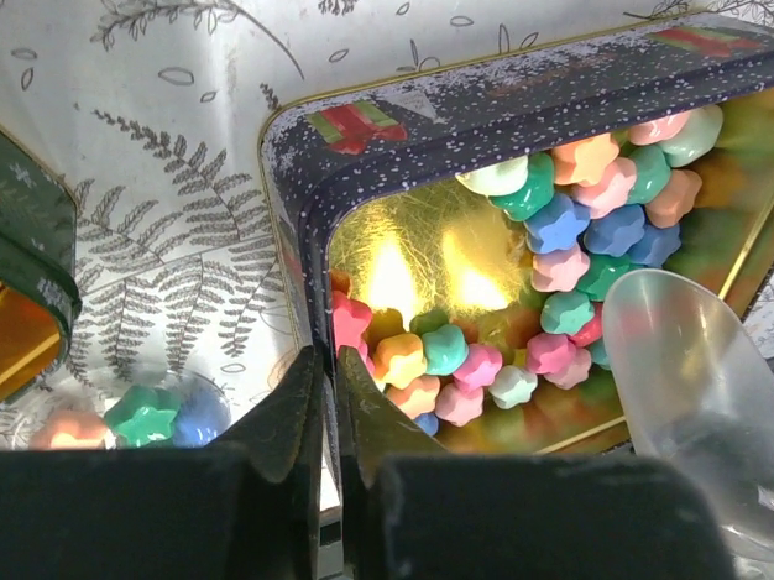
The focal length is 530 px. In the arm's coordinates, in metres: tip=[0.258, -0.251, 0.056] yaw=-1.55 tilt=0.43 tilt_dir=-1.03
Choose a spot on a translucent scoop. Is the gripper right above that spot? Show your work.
Translucent scoop: at (712, 421)
Going straight down, the gripper lands at: (282, 268)
Offset right in the picture ≈ 0.149 m
Offset up in the picture ≈ -0.061 m
Picture right, in the arm's axes = (cos(yaw), sin(yaw)) = (cos(-1.55), sin(-1.55)) = (0.021, -1.000)
Picture up, in the arm's axes = (-sin(yaw), cos(yaw)) = (1.000, 0.021)
Move = offset right × picture right + offset up × picture up = 0.149 × (0.021, -1.000) + (-0.061) × (1.000, 0.021) = (-0.058, -0.150) m
Target = tip + move = (0.258, -0.251) + (-0.058, -0.150) = (0.200, -0.401) m
Length of the move = √((-0.058)² + (-0.150)²) = 0.161 m
Lined up (within 0.02 m)? 0.161 ≥ 0.02, so no
